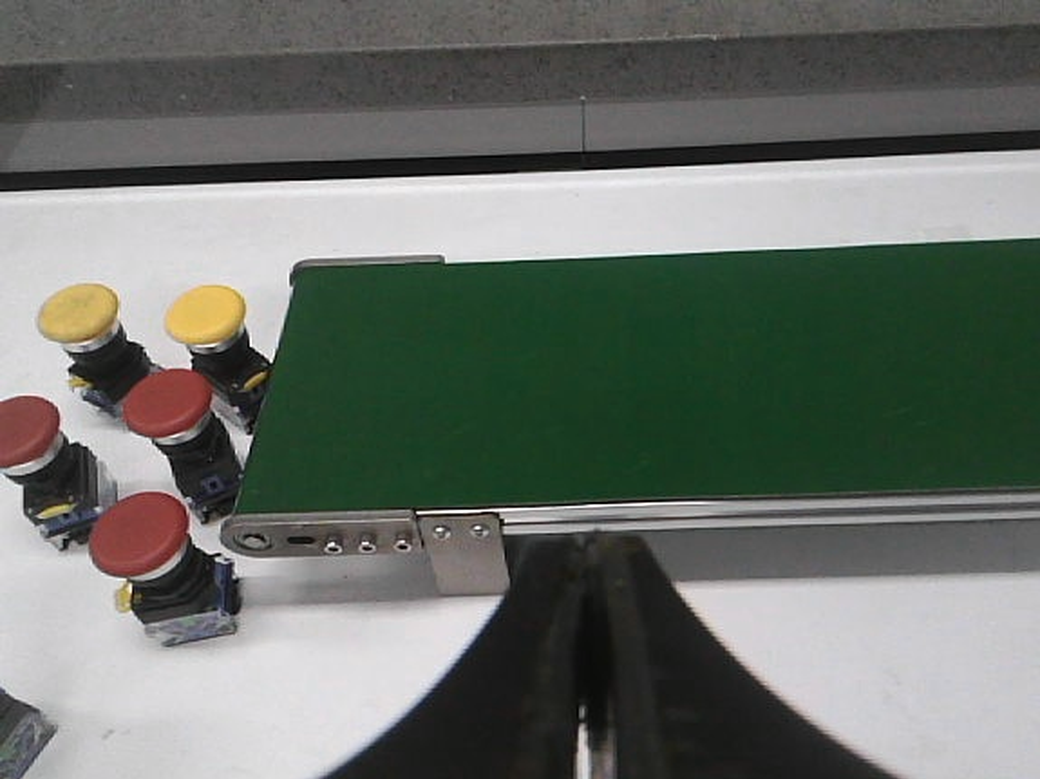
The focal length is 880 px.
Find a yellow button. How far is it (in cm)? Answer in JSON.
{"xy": [78, 315], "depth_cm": 43.4}
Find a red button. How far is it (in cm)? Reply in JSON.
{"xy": [141, 532], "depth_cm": 35.6}
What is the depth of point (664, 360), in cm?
41.3
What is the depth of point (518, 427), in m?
0.39
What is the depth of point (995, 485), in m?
0.36
